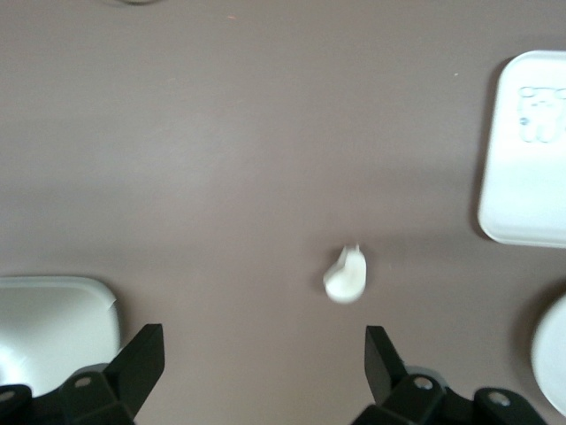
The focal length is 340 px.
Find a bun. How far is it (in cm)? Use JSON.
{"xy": [346, 275], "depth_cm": 41.9}
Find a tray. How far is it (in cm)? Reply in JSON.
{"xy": [526, 150], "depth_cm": 40.7}
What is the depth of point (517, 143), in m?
0.41
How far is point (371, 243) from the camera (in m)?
0.44
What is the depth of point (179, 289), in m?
0.47
